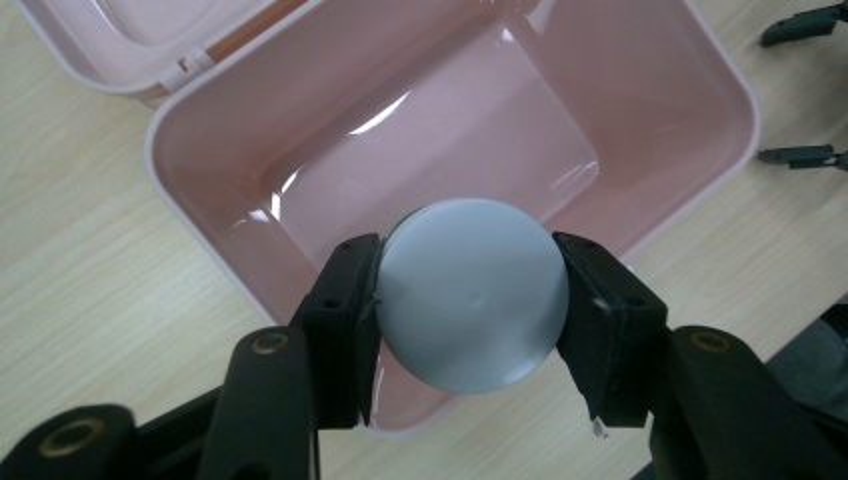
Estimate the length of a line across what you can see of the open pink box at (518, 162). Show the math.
Actual span ≈ 24.0 cm
Edges: (147, 162), (745, 162)
Apparent span = 745 - 147 = 598 px
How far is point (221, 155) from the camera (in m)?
0.22
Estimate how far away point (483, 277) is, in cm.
8.6
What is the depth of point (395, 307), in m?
0.09
